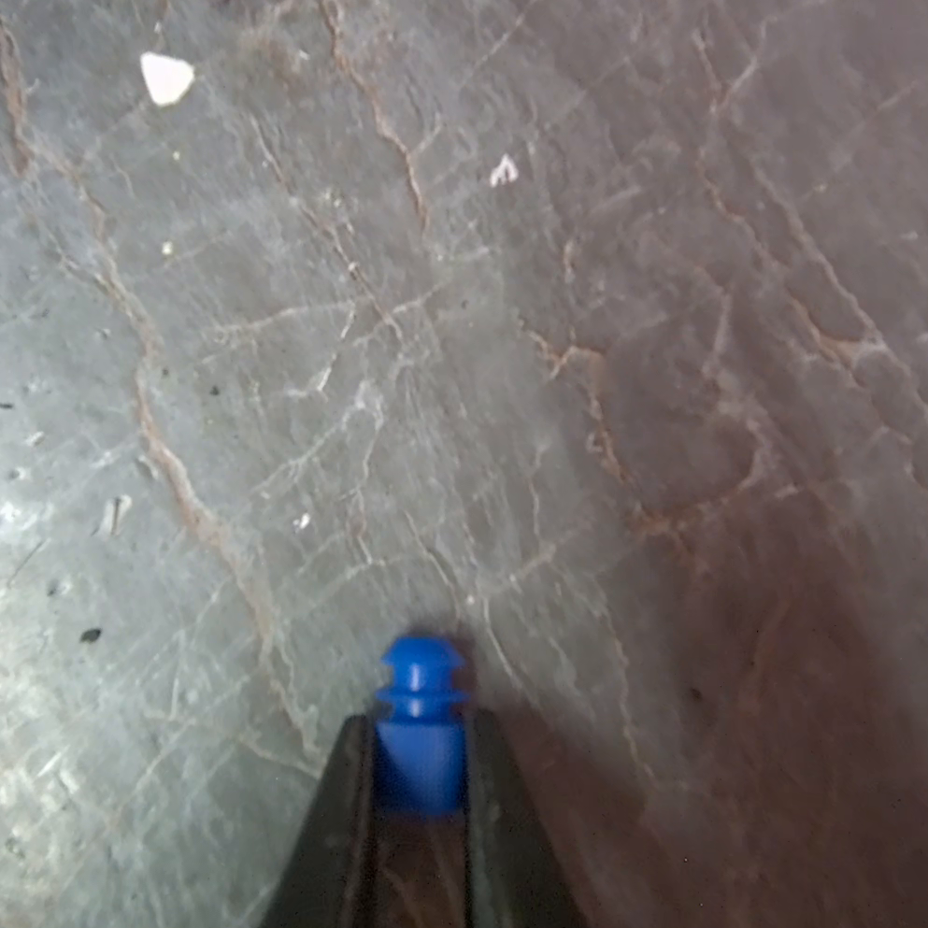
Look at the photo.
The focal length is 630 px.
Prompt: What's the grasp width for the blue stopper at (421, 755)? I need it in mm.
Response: ~12 millimetres.

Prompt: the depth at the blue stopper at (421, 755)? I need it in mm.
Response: ~88 millimetres.

